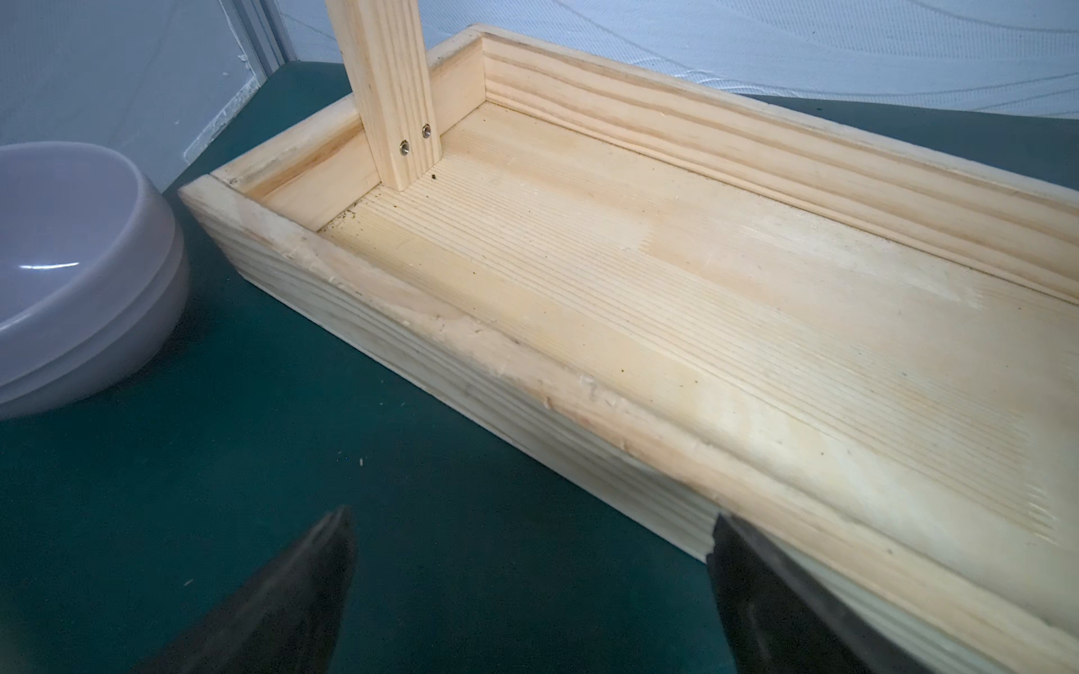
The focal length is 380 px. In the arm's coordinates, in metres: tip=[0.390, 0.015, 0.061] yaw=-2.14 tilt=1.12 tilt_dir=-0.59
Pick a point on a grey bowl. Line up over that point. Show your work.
Grey bowl: at (114, 321)
Spot straight below the gripper: (529, 569)
Error right in the image ≈ -0.155 m
Error up in the image ≈ 0.068 m
Image right, in the arm's axes = (cos(yaw), sin(yaw)) = (cos(-2.14), sin(-2.14)) = (-0.539, -0.842)
Image up, in the arm's axes = (-sin(yaw), cos(yaw)) = (0.842, -0.539)
Move = error right × image right + error up × image up = -0.155 × (-0.539, -0.842) + 0.068 × (0.842, -0.539) = (0.141, 0.094) m
Target = tip + move = (0.390, 0.015) + (0.141, 0.094) = (0.531, 0.109) m
Length of the move = √(0.141² + 0.094²) = 0.169 m
Lined up already (within 0.02 m)? 0.169 ≥ 0.02, so no
